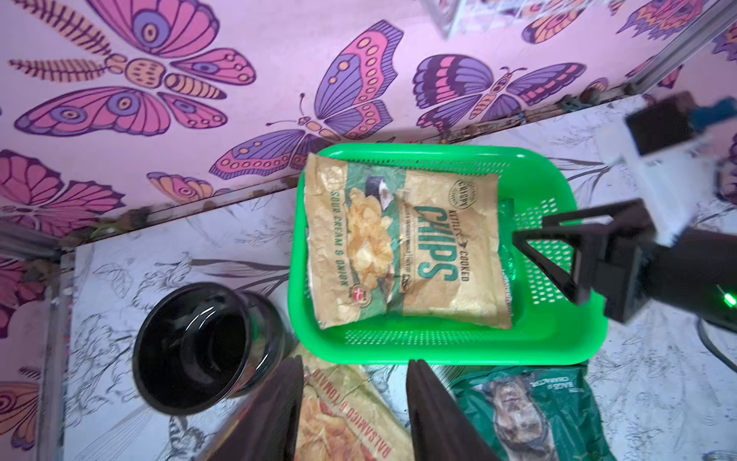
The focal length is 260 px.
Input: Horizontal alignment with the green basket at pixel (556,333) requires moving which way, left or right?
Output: Right.
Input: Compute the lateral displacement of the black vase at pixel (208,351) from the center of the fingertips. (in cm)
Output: Left by 15.2 cm.
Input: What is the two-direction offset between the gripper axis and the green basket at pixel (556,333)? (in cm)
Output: Right by 24.9 cm, down by 17.0 cm.
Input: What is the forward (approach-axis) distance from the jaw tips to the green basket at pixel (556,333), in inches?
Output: 6.6 in.
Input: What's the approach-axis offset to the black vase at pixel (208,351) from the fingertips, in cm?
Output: 12.0 cm.
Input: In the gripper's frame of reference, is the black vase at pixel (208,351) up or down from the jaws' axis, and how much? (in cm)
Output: Down by 13.9 cm.
